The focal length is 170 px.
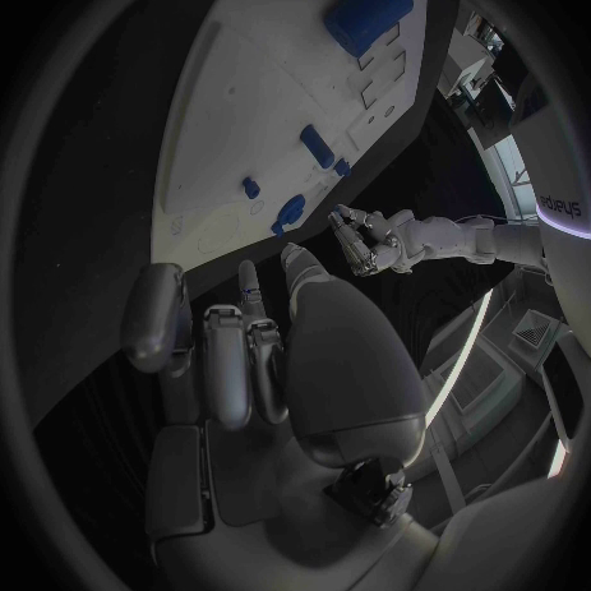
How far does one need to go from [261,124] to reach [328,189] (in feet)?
1.021

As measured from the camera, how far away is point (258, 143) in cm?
11.8

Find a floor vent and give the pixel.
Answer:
[527, 329]

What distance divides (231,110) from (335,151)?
0.207 meters

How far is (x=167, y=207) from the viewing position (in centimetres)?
9.7

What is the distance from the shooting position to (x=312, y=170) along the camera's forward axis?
24.5cm

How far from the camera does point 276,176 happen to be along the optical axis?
178 mm

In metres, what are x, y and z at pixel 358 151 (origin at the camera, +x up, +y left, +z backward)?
(0.229, -0.124, -0.284)

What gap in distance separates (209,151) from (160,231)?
80 mm

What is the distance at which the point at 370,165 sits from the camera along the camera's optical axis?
440 mm

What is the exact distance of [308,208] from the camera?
1.290ft

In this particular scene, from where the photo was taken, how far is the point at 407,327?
41.87 inches

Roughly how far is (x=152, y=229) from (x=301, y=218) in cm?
36.2

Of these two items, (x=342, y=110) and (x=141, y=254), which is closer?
(x=141, y=254)

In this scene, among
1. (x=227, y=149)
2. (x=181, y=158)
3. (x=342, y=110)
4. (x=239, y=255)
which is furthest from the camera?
(x=239, y=255)

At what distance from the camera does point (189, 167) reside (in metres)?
0.089

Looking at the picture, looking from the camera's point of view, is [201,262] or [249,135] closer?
[249,135]

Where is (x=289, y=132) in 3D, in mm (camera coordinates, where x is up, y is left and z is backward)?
(119, 6, -130)
